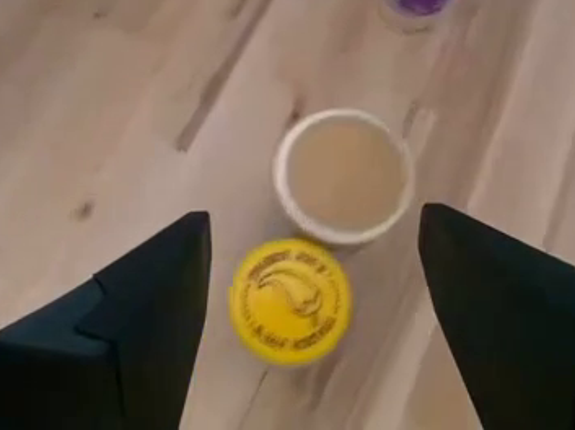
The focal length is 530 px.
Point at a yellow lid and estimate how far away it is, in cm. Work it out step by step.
Location: (290, 305)
Edges: (289, 238), (289, 365)
Size in pixels = 365 - 238 = 127 px
True size ≈ 4.8 cm
Depth = focal length * true size / size in pixels = 530 * 4.8 / 127 = 20.0 cm
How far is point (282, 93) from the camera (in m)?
0.350
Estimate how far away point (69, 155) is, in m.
0.332
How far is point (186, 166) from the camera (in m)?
0.332
